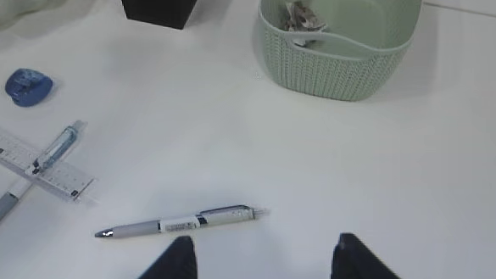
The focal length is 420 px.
left or right to line up w/ the grey pen at column 181, row 223? Answer: left
Looking down the gripper's axis, how far ahead of the tips is the grey pen at column 181, row 223? Report lengths in cm. Answer: around 21.4 centimetres
